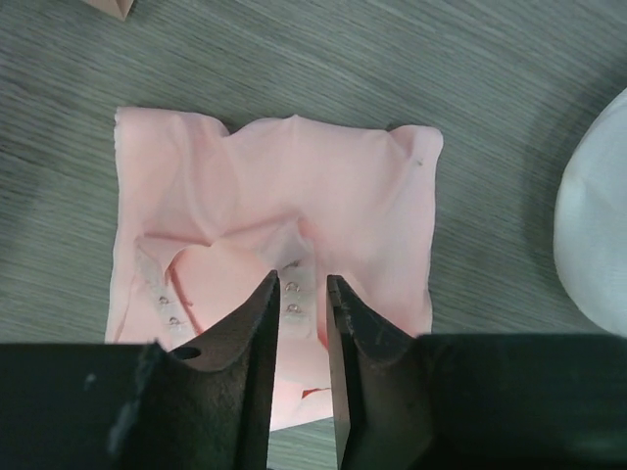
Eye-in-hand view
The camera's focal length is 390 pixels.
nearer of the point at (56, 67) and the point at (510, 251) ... The point at (56, 67)
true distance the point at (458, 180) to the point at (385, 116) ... 2 in
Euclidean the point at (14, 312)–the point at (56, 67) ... 5 in
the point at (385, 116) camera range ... 8 in
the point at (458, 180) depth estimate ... 8 in
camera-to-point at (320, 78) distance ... 7 in
